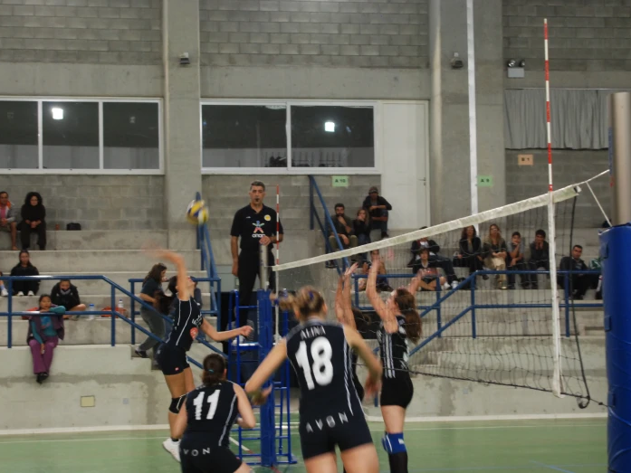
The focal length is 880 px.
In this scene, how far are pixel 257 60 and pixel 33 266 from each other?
6832 millimetres

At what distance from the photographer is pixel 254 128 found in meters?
19.6

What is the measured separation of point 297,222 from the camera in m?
19.2

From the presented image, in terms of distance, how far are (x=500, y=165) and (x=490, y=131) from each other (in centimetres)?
79

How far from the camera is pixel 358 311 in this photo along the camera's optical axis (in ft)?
31.3

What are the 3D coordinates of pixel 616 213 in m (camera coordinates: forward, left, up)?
(5.25, -1.80, 0.14)

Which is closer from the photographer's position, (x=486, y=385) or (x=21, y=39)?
(x=486, y=385)

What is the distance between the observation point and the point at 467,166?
19.1m

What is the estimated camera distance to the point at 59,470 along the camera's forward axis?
32.0 ft

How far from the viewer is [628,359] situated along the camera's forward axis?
5.06 meters

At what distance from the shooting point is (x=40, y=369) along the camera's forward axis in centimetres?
1301

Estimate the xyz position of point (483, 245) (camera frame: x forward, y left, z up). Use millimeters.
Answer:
(16643, -3199, -172)

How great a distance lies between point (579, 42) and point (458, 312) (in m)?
8.74

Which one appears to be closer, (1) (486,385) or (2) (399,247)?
(1) (486,385)

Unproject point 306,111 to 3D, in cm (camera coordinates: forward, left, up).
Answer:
(1974, 20, 281)

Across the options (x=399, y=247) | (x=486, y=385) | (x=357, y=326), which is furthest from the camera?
(x=399, y=247)

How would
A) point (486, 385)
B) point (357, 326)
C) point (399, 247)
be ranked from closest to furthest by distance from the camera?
point (357, 326)
point (486, 385)
point (399, 247)

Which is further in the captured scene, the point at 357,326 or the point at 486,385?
the point at 486,385

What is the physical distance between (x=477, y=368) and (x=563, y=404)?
1.73 m

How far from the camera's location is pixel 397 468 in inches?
281

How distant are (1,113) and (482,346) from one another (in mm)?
11594

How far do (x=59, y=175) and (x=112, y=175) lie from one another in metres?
1.13

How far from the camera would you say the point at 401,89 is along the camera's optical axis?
19.7 meters
